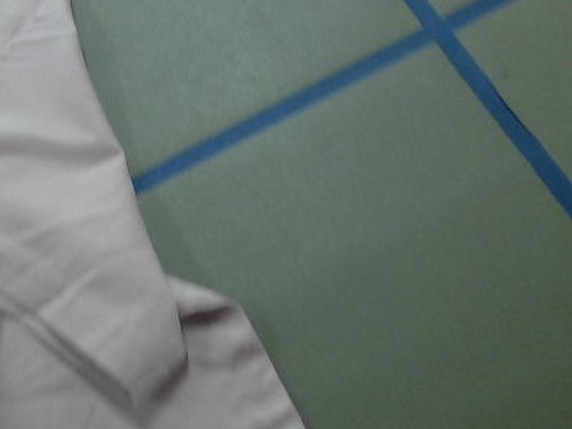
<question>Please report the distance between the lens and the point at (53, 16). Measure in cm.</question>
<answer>35.7 centimeters</answer>
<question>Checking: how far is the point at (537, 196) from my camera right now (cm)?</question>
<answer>30.8 centimeters</answer>
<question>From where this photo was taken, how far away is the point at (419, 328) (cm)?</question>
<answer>28.6 centimeters</answer>
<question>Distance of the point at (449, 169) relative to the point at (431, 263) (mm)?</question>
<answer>46 millimeters</answer>
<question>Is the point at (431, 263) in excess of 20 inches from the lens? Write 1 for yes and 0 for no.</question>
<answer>0</answer>
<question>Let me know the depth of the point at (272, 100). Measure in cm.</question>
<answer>33.5 centimeters</answer>
